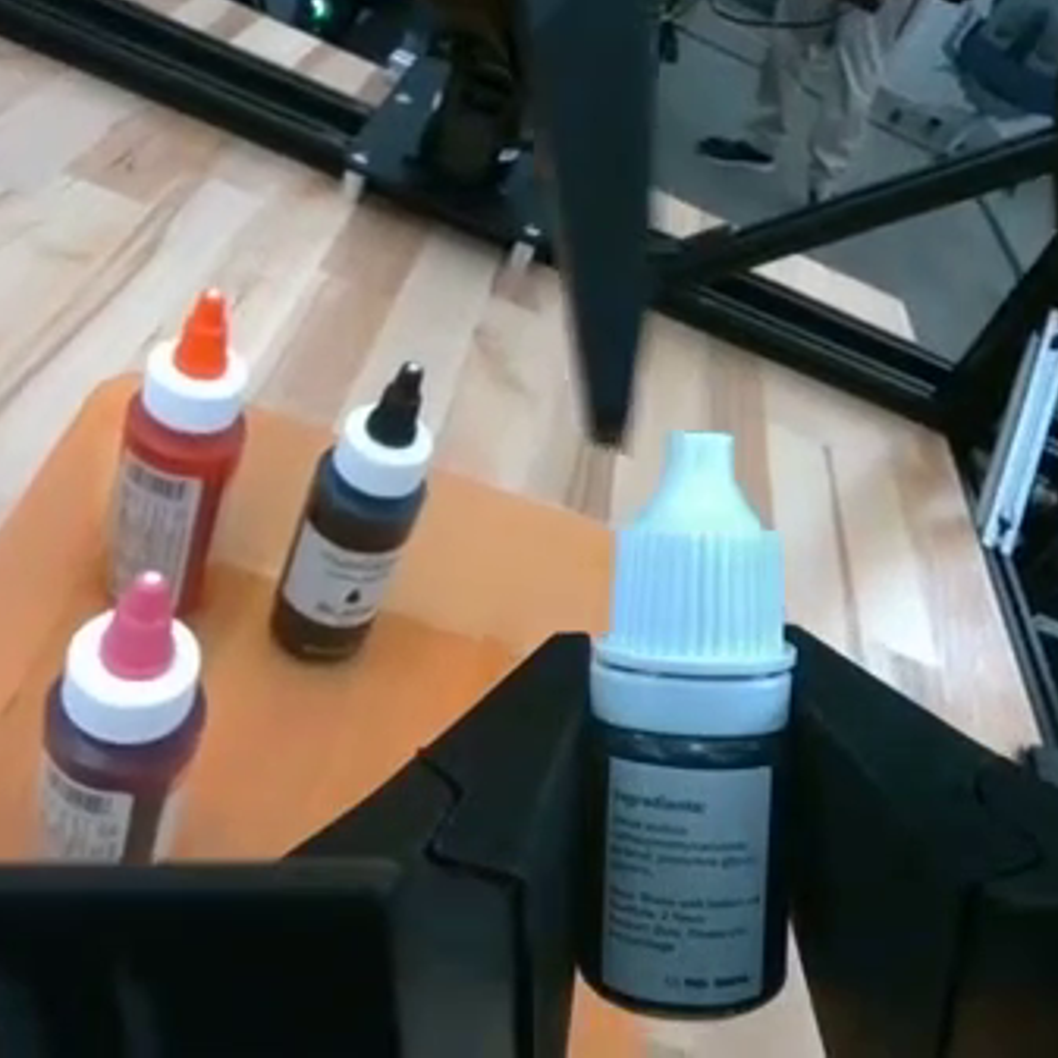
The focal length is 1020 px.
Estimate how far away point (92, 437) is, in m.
0.323
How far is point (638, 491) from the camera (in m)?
0.509
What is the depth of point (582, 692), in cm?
8.9
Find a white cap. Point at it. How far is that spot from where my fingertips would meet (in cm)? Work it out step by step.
Where the fingertips would meet: pixel (685, 682), depth ~ 11.0 cm
White cap: pixel (698, 582), depth ~ 8.7 cm
Forward = object depth - fingertip depth = 8.7 - 11.0 = -2.3 cm
Right of the fingertips ~ -0.1 cm
Down from the fingertips ~ -1.2 cm
Distance = sqrt(forward**2 + right**2 + down**2) = sqrt((-2.3)**2 + (-0.1)**2 + (-1.2)**2) = 2.6 cm
